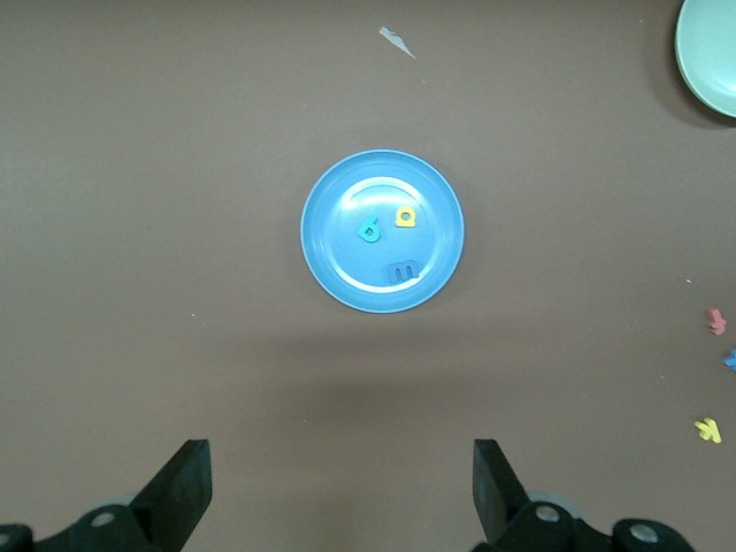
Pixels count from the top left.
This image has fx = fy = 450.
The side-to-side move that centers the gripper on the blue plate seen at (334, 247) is 1.5 in to the left.
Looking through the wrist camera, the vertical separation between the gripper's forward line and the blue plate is 2.7 in up.
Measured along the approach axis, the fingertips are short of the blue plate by 16.0 in.
